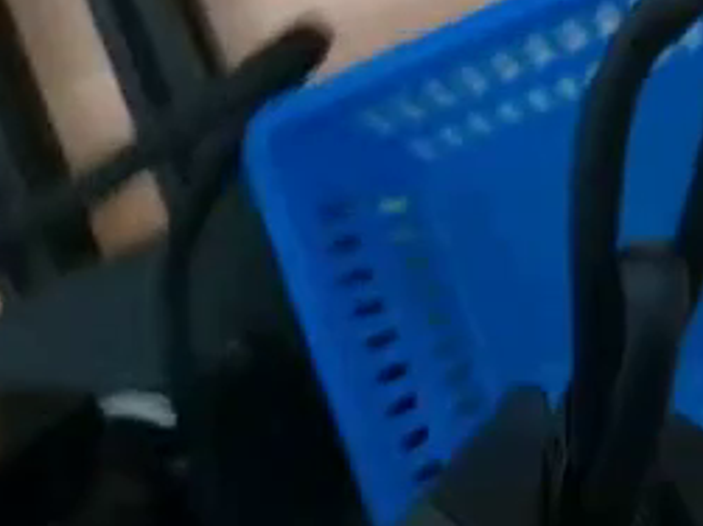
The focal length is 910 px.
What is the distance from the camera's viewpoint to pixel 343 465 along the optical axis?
0.211 metres

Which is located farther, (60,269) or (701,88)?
(60,269)

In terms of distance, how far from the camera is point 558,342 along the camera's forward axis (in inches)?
8.33

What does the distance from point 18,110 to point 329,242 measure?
114 millimetres

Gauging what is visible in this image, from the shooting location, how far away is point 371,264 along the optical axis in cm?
19.4

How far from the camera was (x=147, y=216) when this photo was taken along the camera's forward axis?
252mm

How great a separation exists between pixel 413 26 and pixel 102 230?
0.330 ft

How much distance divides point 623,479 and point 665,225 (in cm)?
13.4

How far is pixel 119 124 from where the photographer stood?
10.02 inches

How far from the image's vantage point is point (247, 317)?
0.215 metres

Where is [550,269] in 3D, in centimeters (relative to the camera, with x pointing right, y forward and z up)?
(4.7, 21.1, -0.2)

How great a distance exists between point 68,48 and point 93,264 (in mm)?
66

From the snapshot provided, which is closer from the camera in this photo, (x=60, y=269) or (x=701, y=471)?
(x=701, y=471)

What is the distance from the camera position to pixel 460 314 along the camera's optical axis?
21.8cm

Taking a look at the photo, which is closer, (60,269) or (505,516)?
(505,516)

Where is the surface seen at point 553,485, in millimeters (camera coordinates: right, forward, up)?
(18, 81, -20)

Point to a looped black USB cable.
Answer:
(651, 186)

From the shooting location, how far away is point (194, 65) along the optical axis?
22.8cm
